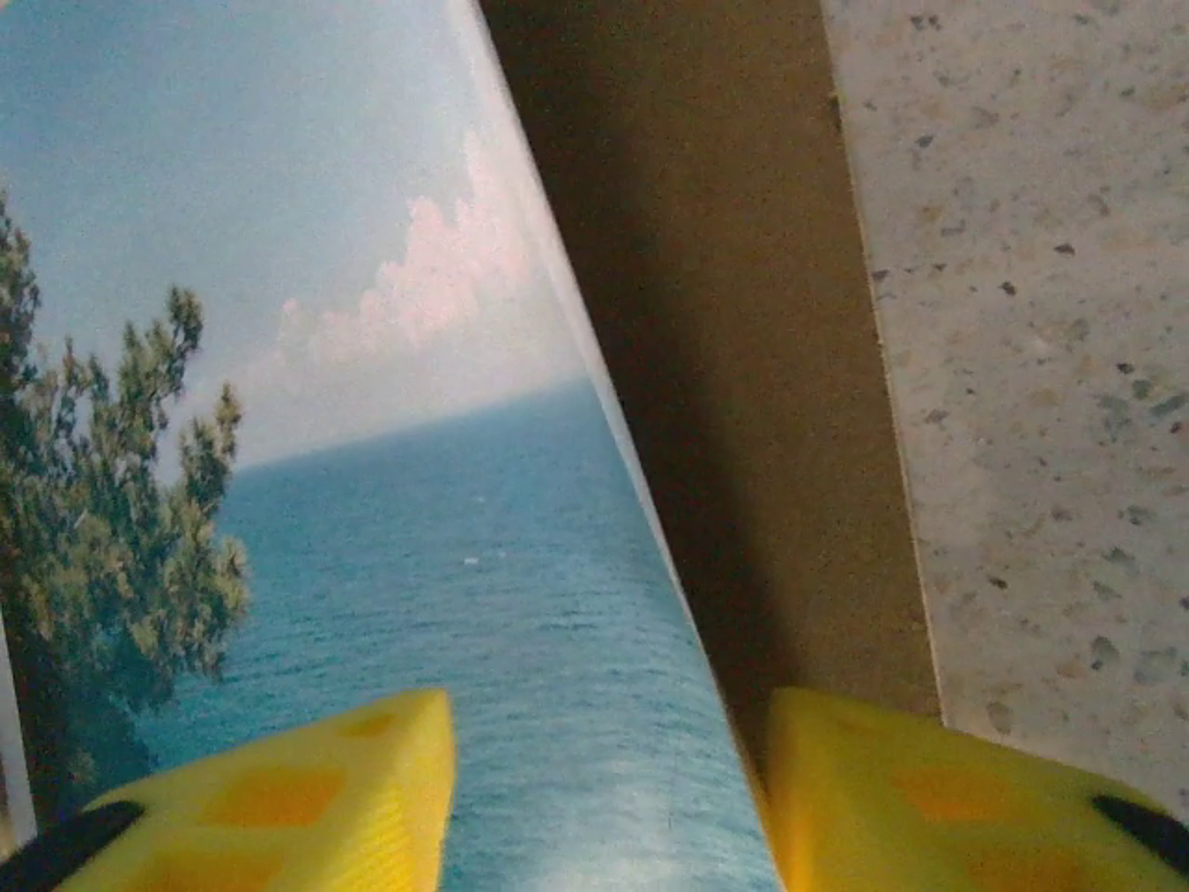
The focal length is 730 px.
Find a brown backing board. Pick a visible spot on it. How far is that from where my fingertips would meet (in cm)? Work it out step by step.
Where the fingertips would meet: pixel (608, 723), depth ≈ 9.3 cm
Brown backing board: pixel (682, 125), depth ≈ 10.9 cm
Ahead = object depth - fingertip depth = 10.9 - 9.3 = 1.6 cm
Right of the fingertips ≈ 1.1 cm
Down from the fingertips ≈ -8.4 cm
Distance = √(ahead² + right² + down²) = √(1.6² + 1.1² + (-8.4)²) = 8.6 cm
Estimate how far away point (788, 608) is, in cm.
10.6
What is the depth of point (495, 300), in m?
0.13
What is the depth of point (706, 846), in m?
0.11
